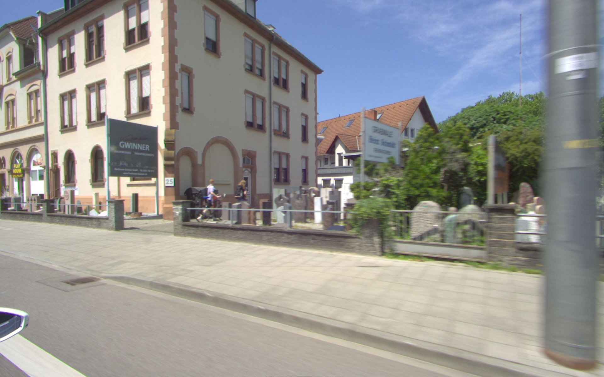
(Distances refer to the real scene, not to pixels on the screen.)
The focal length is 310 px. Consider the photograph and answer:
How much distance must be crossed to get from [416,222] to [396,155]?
292 cm

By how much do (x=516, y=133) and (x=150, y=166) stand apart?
15.5 meters

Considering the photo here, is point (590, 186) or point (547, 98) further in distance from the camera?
point (547, 98)

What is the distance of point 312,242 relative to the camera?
22.7ft

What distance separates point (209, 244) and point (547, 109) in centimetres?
712

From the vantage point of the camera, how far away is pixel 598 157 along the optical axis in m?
2.41

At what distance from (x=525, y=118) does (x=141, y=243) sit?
15.4 m

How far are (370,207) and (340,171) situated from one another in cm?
2554

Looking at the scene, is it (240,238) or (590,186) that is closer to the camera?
(590,186)

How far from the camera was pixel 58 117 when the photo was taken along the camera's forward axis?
1956cm

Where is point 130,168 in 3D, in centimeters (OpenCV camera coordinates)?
(-718, -105, 1290)

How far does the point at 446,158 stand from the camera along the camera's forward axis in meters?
8.32

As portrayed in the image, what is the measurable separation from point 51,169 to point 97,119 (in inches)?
248

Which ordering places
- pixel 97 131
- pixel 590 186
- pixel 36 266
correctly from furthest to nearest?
pixel 97 131
pixel 36 266
pixel 590 186

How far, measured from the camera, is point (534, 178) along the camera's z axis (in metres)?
14.2

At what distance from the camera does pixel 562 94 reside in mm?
2500

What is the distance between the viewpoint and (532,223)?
21.2ft

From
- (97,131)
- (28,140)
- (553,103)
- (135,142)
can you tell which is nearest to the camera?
(553,103)

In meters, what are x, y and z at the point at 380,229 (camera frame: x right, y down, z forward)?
(1.56, 0.67, 6.14)

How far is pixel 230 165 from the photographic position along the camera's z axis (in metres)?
17.9

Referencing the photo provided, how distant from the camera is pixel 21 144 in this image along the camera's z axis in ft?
74.0

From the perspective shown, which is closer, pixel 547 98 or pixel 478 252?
pixel 547 98

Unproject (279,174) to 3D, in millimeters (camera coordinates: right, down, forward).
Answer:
(-1654, -1366, 22325)
